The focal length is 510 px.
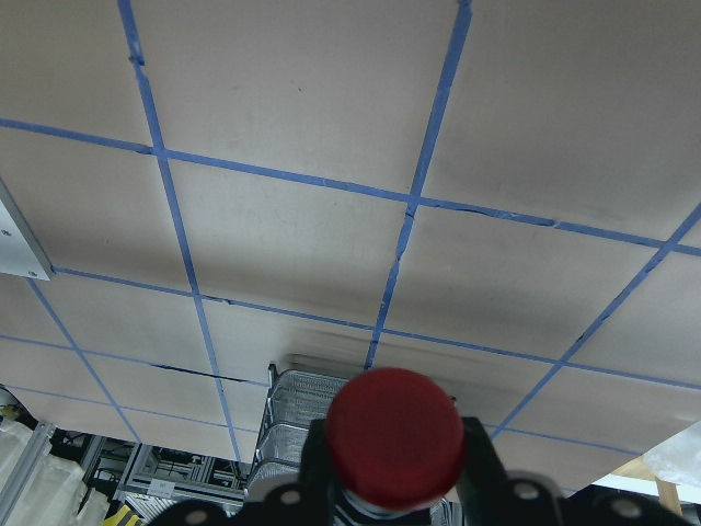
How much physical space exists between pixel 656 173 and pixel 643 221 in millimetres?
56

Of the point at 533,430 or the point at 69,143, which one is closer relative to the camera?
the point at 69,143

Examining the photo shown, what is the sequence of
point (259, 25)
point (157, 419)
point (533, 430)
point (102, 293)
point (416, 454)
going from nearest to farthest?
point (416, 454)
point (259, 25)
point (102, 293)
point (533, 430)
point (157, 419)

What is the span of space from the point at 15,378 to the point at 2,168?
26.37 inches

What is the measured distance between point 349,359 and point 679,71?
1.723 feet

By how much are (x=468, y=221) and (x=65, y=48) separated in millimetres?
370

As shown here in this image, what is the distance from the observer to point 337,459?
128 millimetres

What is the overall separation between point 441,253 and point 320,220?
0.129m

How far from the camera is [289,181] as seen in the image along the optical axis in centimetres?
47.5

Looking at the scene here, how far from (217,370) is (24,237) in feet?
1.170

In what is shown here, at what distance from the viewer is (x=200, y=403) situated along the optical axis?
3.139 ft

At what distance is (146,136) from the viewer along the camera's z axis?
1.506 ft

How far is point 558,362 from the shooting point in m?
0.649

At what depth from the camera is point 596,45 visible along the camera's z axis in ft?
1.102

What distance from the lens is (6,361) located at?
946 millimetres

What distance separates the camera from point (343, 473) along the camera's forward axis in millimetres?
126

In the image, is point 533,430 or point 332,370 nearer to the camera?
point 332,370

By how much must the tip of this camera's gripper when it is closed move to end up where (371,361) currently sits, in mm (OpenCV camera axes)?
(12, 82, 562)

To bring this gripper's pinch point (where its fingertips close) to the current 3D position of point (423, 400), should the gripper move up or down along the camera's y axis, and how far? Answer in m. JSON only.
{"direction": "up", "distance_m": 0.021}

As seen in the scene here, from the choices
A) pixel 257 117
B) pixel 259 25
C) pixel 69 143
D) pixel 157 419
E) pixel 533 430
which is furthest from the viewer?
pixel 157 419

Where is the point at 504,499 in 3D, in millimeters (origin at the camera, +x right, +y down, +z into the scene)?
(32, 52, 110)

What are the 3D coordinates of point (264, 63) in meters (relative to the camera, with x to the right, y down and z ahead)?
(-0.069, -0.151, 0.384)

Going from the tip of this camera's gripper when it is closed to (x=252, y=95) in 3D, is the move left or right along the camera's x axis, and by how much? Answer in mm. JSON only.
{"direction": "left", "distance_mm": 95}

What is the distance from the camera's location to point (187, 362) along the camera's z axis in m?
0.820

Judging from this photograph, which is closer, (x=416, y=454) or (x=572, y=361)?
(x=416, y=454)

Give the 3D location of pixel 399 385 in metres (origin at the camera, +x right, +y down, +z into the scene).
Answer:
(0.012, 0.034, 0.140)

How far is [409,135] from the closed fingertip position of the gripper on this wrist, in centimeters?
30.3
